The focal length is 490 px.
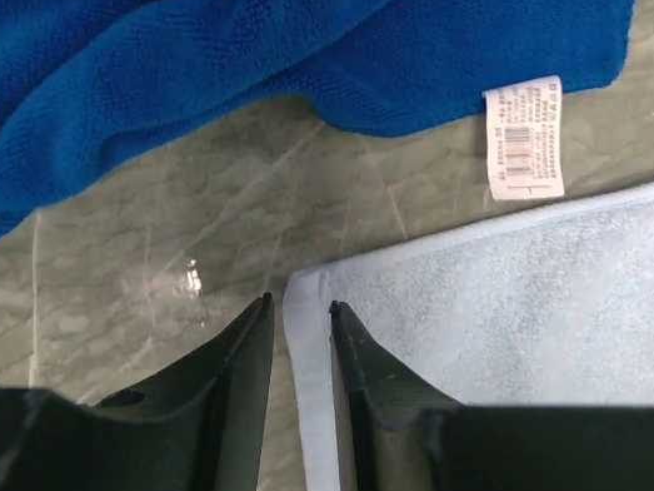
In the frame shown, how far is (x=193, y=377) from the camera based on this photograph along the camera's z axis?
85 mm

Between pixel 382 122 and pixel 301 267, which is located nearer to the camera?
pixel 382 122

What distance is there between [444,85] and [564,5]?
43 mm

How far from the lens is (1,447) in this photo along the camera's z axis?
0.103ft

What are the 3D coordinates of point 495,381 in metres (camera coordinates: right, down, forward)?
(0.070, 0.056, 0.202)

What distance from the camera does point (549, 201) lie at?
17.8 cm

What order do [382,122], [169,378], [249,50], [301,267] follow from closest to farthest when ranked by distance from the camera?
[169,378] → [249,50] → [382,122] → [301,267]

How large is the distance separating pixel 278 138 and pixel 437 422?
130 mm

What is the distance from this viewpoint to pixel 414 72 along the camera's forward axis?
0.148m

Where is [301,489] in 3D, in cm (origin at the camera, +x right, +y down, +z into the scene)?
(-1.1, 10.4, 20.7)

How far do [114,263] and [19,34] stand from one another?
0.074 metres

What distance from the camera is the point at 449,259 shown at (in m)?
0.178

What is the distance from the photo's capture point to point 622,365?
0.209 m

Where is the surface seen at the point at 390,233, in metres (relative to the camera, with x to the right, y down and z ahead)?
(0.022, -0.004, 0.173)

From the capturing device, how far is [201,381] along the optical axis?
0.274 feet

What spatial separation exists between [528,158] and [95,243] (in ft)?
0.465

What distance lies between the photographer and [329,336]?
0.183 meters

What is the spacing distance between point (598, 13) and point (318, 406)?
6.55 inches

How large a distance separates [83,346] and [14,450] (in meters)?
0.154

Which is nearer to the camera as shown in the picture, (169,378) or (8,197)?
(169,378)

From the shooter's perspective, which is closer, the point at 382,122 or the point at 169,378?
the point at 169,378

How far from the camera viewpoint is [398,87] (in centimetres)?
14.9

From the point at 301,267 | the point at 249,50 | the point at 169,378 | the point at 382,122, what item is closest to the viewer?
the point at 169,378
